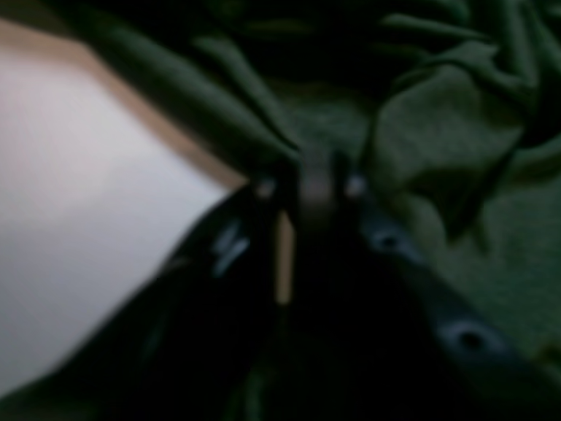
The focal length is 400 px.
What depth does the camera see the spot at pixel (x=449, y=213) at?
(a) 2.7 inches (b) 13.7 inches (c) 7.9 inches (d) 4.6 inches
d
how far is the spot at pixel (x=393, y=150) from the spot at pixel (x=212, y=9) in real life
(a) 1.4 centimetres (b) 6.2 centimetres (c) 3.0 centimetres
b
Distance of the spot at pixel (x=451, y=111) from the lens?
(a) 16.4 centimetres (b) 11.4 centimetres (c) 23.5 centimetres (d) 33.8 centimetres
b
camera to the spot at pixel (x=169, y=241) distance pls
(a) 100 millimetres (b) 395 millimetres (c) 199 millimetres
a
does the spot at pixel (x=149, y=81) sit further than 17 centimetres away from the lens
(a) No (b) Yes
a
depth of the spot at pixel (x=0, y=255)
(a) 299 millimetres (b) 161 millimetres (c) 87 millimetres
c
